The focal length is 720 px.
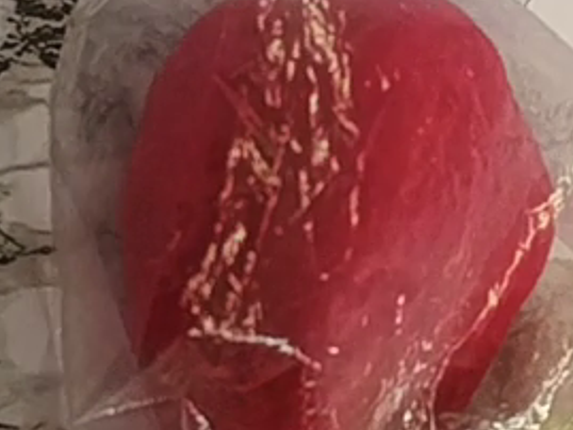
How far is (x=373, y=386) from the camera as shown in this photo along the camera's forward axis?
98mm

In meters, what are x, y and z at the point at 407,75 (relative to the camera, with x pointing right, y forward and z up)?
(0.018, 0.103, 0.020)

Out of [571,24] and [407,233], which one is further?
[571,24]

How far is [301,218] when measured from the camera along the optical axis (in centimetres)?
9.7

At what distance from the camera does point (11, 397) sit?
0.123 metres

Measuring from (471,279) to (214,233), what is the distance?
0.042 m

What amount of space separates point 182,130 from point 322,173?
2.1 cm

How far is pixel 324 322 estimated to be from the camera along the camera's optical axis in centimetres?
9.5

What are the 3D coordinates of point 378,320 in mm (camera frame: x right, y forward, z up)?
(13, 97, -14)

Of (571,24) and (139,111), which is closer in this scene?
(139,111)

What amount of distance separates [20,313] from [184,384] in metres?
0.046

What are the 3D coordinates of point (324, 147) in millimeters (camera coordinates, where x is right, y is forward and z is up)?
(5, 99, 9)

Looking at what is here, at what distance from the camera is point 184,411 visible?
95mm

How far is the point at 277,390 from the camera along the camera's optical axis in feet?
0.309

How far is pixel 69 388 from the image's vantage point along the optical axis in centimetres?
12.7

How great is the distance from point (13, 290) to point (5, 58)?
4.3 cm

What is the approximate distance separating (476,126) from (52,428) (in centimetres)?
9.4

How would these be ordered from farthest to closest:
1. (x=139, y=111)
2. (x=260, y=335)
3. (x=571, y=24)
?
(x=571, y=24) > (x=139, y=111) > (x=260, y=335)

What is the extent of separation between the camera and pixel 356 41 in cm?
10.3

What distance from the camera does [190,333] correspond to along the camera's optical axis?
9.6cm

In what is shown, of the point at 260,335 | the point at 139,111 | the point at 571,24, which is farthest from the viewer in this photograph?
the point at 571,24

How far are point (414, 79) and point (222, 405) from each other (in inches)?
2.12
